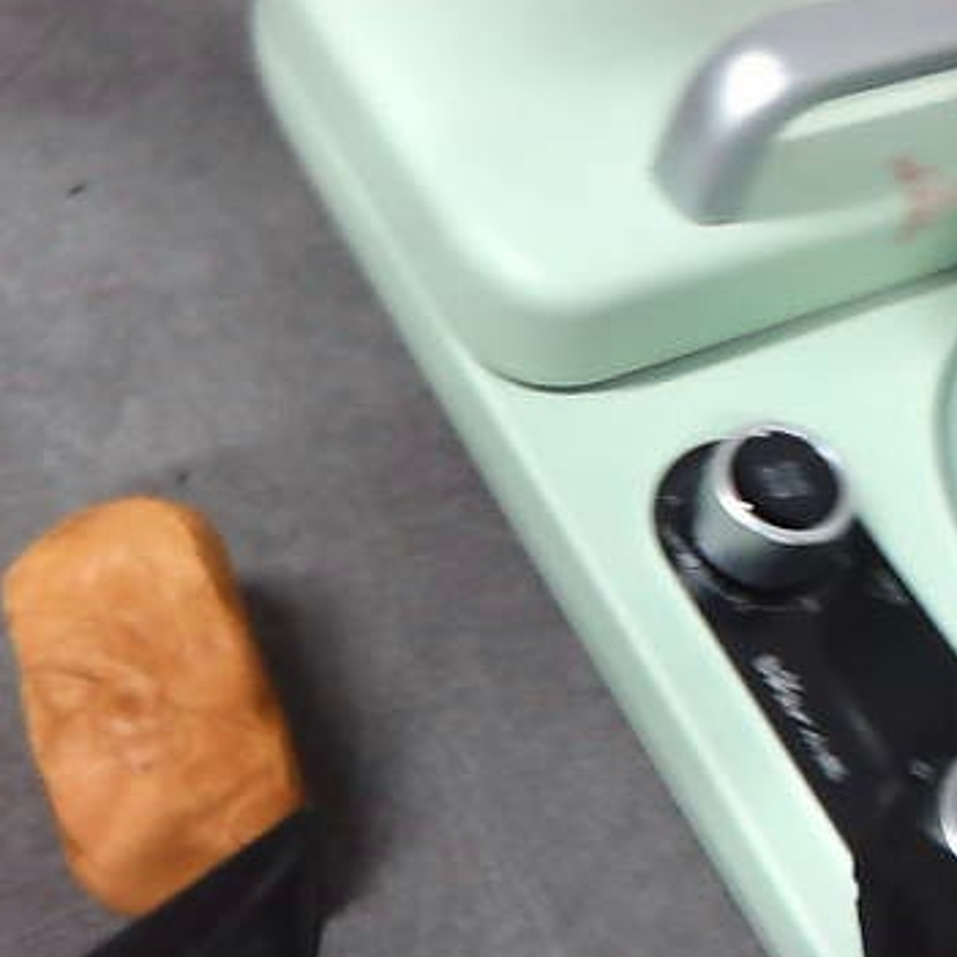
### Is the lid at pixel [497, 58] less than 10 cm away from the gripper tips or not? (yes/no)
no

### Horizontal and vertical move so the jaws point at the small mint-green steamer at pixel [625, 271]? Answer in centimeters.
0.8 right, then 3.1 up

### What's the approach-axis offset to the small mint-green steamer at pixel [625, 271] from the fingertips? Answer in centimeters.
17.8

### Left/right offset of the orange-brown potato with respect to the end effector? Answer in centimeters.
8.7 left

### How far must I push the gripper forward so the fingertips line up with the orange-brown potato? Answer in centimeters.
11.3

